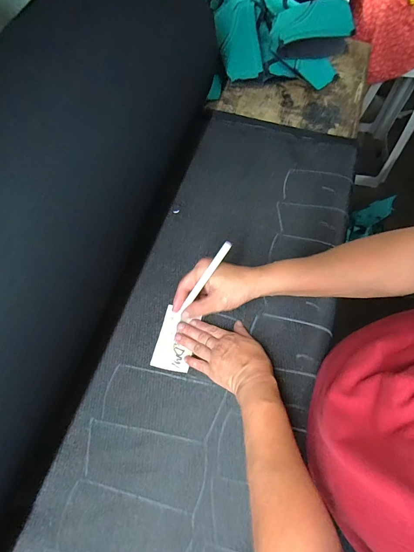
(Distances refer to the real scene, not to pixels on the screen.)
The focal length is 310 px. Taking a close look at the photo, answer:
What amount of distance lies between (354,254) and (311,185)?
0.258 meters

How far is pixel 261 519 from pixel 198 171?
20.93 inches

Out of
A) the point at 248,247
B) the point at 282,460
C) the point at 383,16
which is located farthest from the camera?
the point at 383,16

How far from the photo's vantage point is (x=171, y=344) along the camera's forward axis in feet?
1.548

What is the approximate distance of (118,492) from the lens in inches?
15.74

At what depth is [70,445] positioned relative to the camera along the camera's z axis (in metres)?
0.422

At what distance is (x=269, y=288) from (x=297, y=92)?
20.55 inches

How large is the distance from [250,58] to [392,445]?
2.301ft

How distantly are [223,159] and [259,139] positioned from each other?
0.088 metres

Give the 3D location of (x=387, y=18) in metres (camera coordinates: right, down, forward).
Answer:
(0.520, -0.743, 0.899)

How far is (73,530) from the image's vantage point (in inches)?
15.18

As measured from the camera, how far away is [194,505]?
393 millimetres

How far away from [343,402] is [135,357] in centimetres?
28.9

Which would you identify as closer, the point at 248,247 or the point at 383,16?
the point at 248,247

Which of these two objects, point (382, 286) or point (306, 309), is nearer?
point (382, 286)

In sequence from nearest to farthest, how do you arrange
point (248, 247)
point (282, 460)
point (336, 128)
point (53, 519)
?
1. point (282, 460)
2. point (53, 519)
3. point (248, 247)
4. point (336, 128)

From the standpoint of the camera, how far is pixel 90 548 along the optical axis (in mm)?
380

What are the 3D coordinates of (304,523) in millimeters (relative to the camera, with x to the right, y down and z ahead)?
(79, 201, 252)

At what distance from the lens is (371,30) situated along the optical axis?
921mm

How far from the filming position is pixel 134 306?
49.7cm

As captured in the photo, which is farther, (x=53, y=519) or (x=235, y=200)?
(x=235, y=200)

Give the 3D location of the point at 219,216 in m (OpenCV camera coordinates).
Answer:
(0.023, -0.107, 0.558)

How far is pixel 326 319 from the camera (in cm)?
48.2
